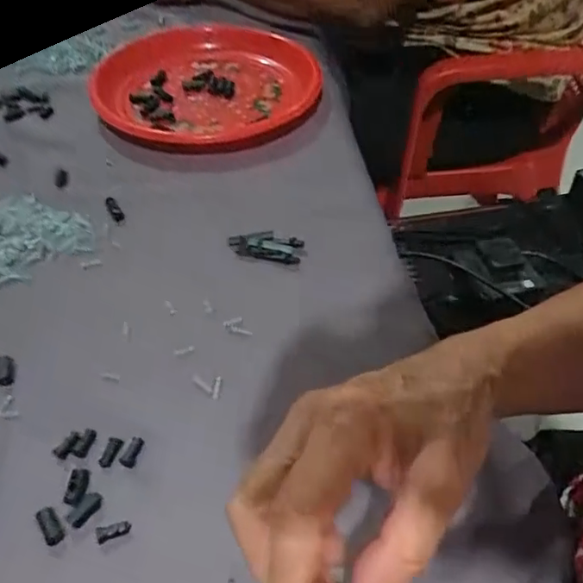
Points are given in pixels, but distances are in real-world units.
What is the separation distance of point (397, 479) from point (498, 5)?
0.61m

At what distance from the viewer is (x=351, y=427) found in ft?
0.66

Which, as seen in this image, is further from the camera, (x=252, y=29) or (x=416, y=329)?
(x=252, y=29)

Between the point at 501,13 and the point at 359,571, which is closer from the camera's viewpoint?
the point at 359,571

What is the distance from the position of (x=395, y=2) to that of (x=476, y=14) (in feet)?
0.34

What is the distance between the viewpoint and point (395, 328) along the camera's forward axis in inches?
15.31

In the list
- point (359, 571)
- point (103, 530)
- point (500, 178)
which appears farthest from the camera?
point (500, 178)

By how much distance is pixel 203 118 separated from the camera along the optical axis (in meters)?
0.57

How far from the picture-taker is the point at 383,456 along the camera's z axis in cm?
20.6

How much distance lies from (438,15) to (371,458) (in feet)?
2.01

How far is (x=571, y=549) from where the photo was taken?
0.973 feet

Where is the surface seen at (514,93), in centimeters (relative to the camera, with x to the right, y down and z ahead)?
(27.0, -24.0, 70.1)

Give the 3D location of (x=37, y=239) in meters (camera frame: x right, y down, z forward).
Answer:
(-0.191, -0.039, 0.435)

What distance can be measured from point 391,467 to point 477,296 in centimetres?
41.3

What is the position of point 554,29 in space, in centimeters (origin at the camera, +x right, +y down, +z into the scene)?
(30.5, -30.3, 67.0)

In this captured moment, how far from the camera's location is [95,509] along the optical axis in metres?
0.31

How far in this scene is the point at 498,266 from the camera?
0.59m

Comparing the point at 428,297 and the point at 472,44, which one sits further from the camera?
the point at 472,44

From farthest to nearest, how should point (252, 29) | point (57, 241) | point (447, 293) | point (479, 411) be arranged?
point (252, 29)
point (447, 293)
point (57, 241)
point (479, 411)

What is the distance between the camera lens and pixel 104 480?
316mm

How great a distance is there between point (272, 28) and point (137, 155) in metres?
0.25

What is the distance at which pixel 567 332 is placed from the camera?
0.904 ft

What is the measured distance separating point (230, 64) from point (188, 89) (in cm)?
7.2
